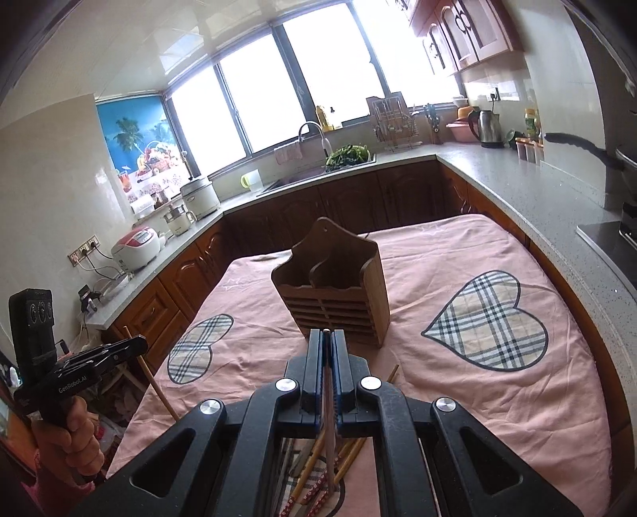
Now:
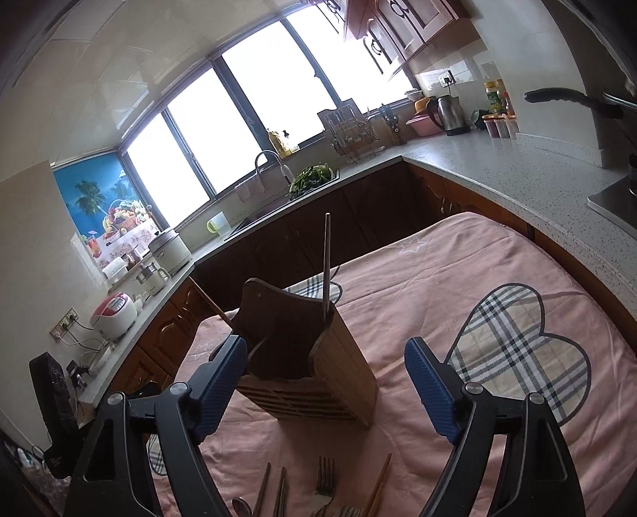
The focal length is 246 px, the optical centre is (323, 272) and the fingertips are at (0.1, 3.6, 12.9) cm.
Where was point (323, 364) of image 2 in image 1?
[368, 279]
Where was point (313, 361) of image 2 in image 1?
[363, 273]
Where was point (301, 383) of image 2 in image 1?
[347, 292]
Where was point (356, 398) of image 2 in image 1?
[378, 317]
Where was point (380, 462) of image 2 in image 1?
[390, 368]
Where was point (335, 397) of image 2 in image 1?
[368, 307]
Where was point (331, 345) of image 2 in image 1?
[373, 270]
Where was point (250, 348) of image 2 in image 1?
[311, 266]
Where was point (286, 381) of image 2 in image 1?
[336, 290]
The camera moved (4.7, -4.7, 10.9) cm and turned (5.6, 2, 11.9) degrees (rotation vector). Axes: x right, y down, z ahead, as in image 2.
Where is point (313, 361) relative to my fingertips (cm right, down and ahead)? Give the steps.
Match in image 1: (363, 273)
Lens distortion: small
With the camera's turn undone = (363, 273) rotated by (-5.6, -2, -11.9) degrees = (356, 289)
Parallax in y = 289 - 361 = -72 px
Pixels from centre = 289 - 272 = 17 px
Depth = (focal length * move down - pixels from centre * move ahead) / parallax = (246 * (-4.7) - 17 * 10.9) / (-72) = (-1156.2 - 185.3) / (-72) = -1341.5 / (-72) = 18.6 cm
Right of the camera: about -0.8 cm
Down from the camera: about 7.0 cm
From the fingertips = (right, down, depth) - fingertips = (-0.8, 7.0, 18.6) - (0.1, 3.6, 12.9) = (-0.9, 3.4, 5.7) cm
Between the fingers? no
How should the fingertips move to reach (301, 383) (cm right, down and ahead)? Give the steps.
Match in image 1: (347, 292)
Lens distortion: too large to triangulate
Depth: about 19.3 cm
Right of the camera: about -1.9 cm
Down from the camera: about 9.4 cm
From the fingertips = (right, down, depth) - fingertips = (-1.9, 9.4, 19.3) - (0.1, 3.6, 12.9) = (-2.0, 5.8, 6.4) cm
Between the fingers? no
